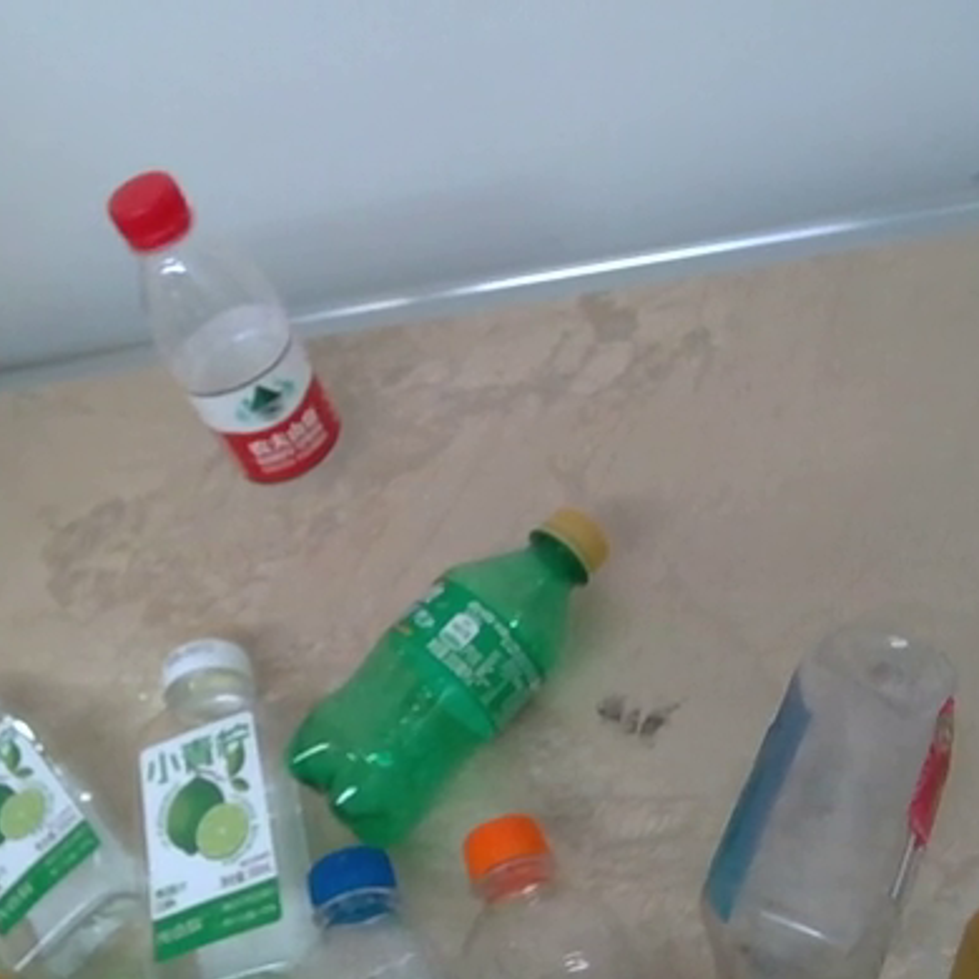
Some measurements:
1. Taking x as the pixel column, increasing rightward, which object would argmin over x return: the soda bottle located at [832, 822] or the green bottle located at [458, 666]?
the green bottle
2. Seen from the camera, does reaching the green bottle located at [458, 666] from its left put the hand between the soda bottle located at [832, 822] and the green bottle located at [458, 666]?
no
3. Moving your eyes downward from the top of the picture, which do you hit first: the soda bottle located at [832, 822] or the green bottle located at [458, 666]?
the green bottle
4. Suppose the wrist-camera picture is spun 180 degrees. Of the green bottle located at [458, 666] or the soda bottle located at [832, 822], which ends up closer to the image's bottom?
the green bottle
